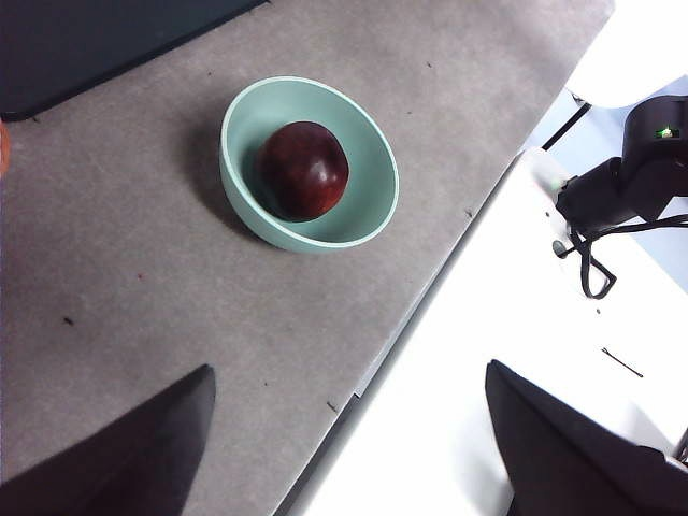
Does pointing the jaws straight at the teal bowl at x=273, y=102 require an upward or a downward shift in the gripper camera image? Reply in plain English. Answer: In my own camera frame, to point at the teal bowl I have to go up.
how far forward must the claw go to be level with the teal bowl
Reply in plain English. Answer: Moving straight along its axis, the tool tip reaches the level of the teal bowl after 23.7 cm.
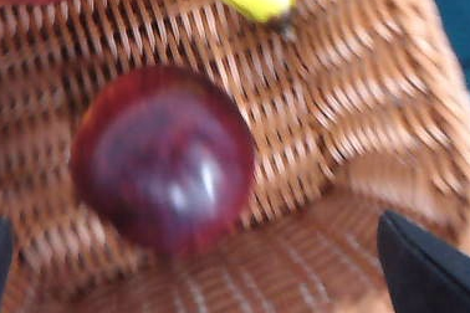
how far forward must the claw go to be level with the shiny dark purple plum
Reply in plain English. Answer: Moving straight along its axis, the tool tip reaches the level of the shiny dark purple plum after 4.3 cm.
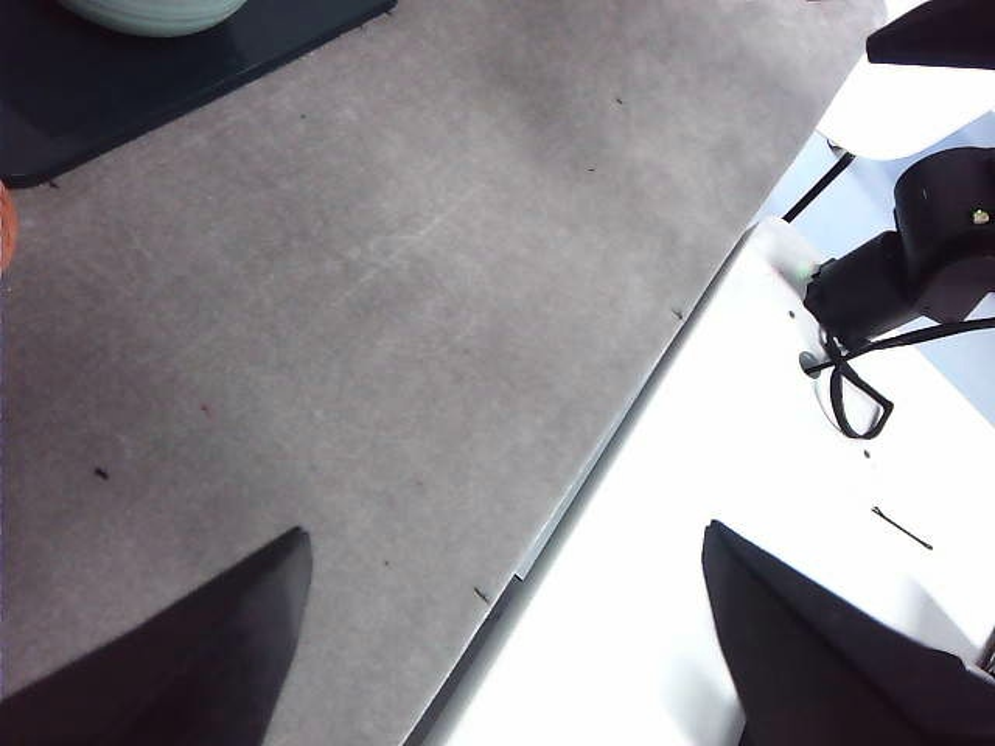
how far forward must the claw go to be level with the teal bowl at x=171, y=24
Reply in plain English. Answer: Moving straight along its axis, the tool tip reaches the level of the teal bowl after 23.2 cm.
